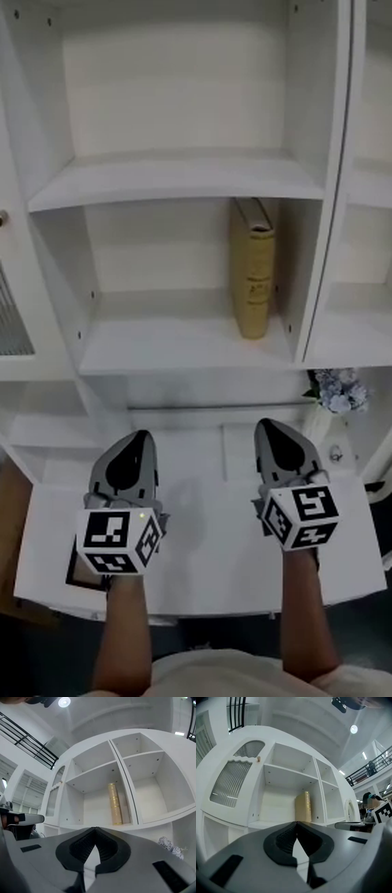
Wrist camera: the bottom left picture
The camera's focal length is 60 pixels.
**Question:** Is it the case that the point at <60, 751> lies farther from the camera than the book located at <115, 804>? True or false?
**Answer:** true

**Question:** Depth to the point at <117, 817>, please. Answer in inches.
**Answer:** 10.4

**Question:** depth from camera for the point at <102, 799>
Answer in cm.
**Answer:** 51.9

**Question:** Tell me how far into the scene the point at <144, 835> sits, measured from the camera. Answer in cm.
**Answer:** 28.9

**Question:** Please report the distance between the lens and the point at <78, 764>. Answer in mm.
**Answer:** 639

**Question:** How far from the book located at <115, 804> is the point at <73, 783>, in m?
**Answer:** 0.350

